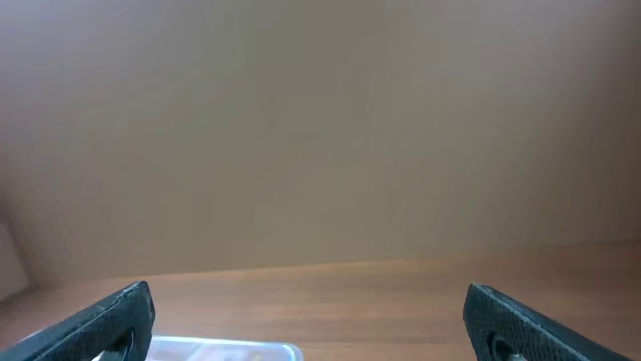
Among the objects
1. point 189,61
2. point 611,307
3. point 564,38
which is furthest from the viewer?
point 189,61

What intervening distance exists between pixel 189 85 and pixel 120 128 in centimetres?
19.3

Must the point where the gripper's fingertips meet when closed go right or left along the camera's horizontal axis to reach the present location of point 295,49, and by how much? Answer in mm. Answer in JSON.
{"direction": "left", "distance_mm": 38}

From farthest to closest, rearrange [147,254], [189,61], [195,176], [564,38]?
1. [147,254]
2. [195,176]
3. [189,61]
4. [564,38]

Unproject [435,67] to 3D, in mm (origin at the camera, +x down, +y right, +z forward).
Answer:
(-188, 199, 547)

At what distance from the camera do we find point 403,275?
601 millimetres

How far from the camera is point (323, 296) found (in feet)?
1.909

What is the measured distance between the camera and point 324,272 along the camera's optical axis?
66.6 centimetres

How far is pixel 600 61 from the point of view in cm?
50.5

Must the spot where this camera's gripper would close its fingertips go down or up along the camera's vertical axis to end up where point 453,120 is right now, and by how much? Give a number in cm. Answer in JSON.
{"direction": "up", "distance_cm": 13.7}

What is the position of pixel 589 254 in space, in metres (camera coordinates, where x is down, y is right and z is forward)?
(0.129, 0.469, 0.555)

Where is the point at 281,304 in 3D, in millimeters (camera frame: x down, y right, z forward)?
(223, -64, 580)

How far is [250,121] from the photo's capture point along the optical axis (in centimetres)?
63.4

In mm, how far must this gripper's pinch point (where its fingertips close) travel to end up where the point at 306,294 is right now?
534

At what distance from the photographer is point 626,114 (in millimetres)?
520

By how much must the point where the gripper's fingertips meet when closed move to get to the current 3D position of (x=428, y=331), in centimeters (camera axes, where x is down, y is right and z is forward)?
(17.7, 15.5, 35.6)

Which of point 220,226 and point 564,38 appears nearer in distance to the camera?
point 564,38

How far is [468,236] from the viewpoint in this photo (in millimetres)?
620

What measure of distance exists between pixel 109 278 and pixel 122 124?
1.333 ft

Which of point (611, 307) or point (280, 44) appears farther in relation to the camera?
point (280, 44)

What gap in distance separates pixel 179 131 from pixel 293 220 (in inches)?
11.68

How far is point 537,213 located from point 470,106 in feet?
0.764

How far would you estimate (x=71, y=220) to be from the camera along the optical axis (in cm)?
78.5

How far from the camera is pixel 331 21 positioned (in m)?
0.555

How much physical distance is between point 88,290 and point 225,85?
0.612m

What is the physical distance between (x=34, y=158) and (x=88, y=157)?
14.9 cm
